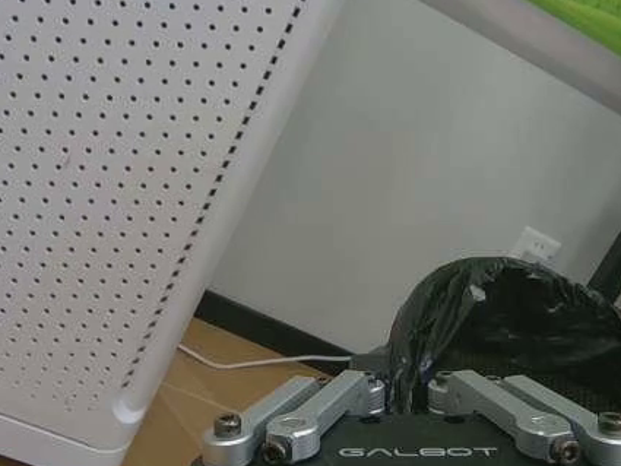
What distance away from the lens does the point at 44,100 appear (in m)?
0.490

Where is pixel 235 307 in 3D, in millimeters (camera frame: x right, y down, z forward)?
(-137, 140, 1098)

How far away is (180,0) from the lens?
466 millimetres

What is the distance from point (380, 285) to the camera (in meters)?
1.090

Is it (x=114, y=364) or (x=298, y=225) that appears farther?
(x=298, y=225)

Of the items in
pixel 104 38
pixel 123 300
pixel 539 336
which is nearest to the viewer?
pixel 539 336

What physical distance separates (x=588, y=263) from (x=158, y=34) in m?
0.914

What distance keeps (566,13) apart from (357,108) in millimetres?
395

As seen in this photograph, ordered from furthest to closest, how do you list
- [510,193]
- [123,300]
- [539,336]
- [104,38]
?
[510,193], [123,300], [104,38], [539,336]

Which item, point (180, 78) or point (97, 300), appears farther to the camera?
point (97, 300)

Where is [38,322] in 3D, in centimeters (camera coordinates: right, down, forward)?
(-24.3, 8.0, 54.3)

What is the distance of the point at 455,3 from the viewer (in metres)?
0.950

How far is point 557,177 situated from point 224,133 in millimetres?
748

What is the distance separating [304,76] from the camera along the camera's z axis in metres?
0.511

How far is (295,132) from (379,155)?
0.501ft

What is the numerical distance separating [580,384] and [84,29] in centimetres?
44.2

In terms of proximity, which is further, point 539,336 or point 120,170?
point 120,170

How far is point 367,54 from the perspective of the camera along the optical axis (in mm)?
978

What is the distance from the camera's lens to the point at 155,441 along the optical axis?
0.775 metres

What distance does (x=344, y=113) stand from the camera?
3.299 feet

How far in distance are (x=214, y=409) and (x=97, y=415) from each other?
332mm

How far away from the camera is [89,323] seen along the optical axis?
543 millimetres

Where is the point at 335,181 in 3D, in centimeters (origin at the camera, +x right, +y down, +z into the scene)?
(4.6, -9.2, 104.0)
